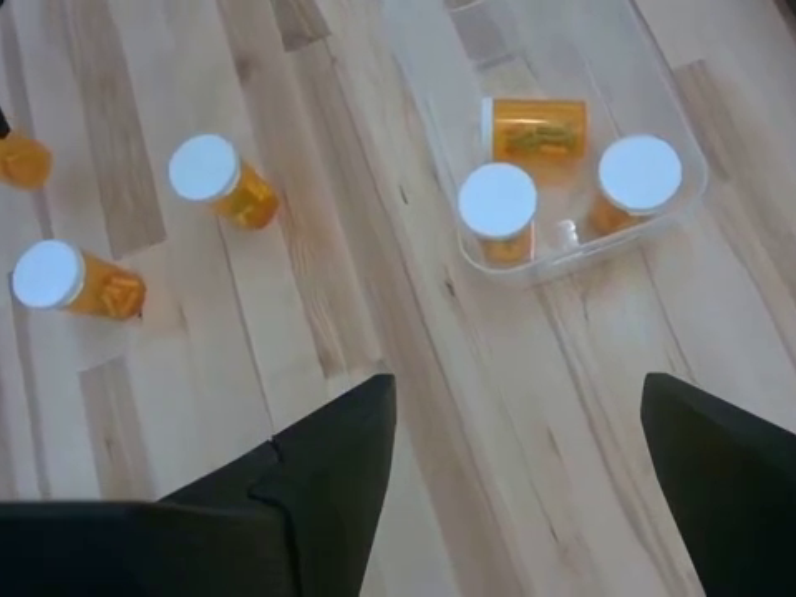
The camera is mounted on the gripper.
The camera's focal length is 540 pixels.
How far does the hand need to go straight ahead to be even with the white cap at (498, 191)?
21.3 cm
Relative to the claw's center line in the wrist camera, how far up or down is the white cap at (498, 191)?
up: 0.6 cm
